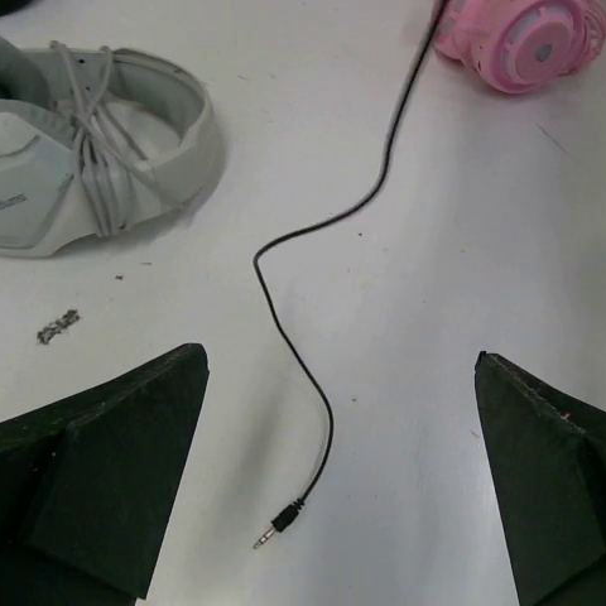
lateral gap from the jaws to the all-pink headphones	14.6 cm to the right
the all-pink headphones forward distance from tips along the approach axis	38.0 cm
